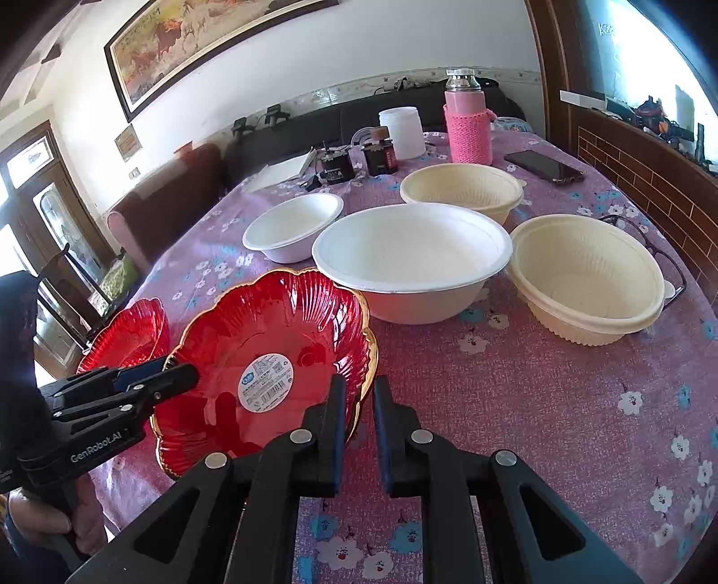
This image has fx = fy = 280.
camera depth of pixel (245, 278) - 34 centimetres
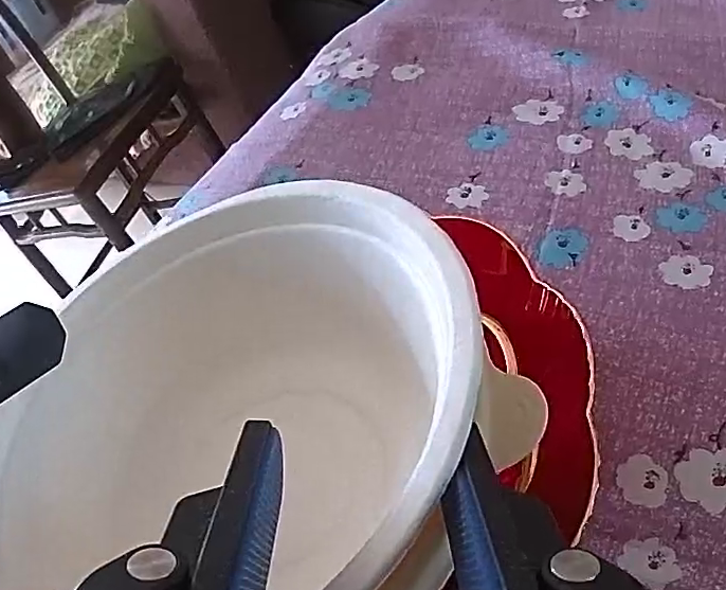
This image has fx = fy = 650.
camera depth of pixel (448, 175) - 32 centimetres
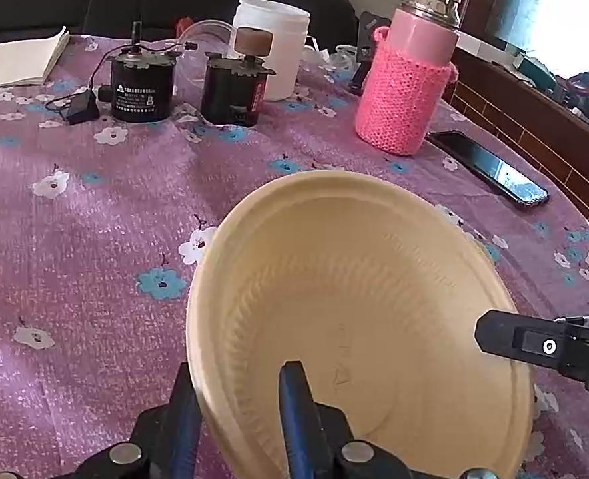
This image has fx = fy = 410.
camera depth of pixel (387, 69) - 37 centimetres
